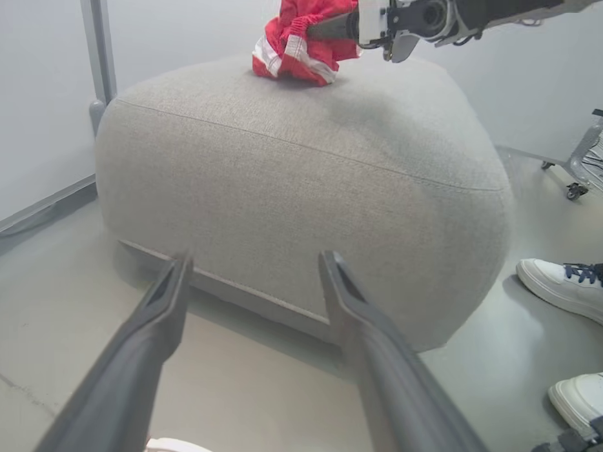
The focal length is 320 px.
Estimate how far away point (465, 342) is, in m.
0.53
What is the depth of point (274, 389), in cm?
43.9
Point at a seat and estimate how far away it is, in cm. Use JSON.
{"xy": [300, 186], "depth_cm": 33.2}
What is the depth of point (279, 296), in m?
0.41
